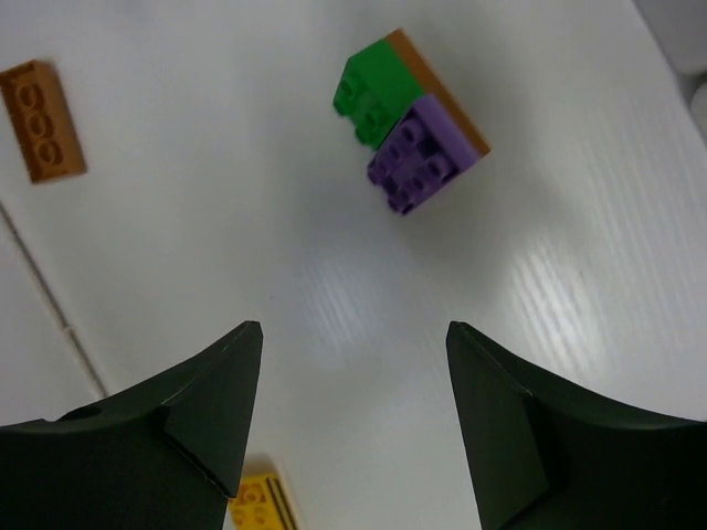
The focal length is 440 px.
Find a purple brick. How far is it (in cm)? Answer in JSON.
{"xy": [425, 149], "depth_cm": 16.7}
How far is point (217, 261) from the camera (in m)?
0.251
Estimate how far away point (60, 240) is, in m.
0.275
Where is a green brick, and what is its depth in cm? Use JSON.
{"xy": [377, 91], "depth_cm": 17.1}
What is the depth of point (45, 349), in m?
0.296
